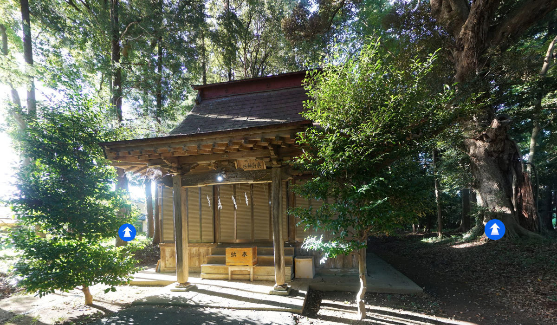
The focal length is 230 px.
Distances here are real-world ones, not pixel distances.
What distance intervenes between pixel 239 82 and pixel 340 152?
20.5 feet

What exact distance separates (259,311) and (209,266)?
239 cm

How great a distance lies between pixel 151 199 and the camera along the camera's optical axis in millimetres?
12328

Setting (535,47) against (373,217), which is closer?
(373,217)

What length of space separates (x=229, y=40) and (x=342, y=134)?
39.1ft

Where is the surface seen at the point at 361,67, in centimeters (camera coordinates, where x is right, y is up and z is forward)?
(128, 148, 356)

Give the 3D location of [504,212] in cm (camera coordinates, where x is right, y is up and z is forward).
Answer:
(735, -162, 746)

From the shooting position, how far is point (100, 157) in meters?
4.94

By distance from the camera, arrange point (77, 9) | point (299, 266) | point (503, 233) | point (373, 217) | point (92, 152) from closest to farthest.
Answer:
point (373, 217) → point (92, 152) → point (299, 266) → point (503, 233) → point (77, 9)

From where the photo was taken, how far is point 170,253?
712cm

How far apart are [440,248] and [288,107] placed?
8.58 meters

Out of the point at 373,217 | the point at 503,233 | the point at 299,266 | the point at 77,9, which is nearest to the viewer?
the point at 373,217

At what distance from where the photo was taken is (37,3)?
920 centimetres

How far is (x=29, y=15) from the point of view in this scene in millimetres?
9219

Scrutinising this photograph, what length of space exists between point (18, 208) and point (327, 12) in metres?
12.2

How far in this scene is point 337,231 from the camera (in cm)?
346

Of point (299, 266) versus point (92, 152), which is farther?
point (299, 266)

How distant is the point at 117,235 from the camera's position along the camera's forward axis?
4.72 m

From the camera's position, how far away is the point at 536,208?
24.6 feet

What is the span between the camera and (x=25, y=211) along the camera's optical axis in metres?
3.88

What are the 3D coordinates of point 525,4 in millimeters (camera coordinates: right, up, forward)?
(7454, 4775, 6945)

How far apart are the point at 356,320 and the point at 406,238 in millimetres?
11709

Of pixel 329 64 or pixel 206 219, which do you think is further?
pixel 206 219
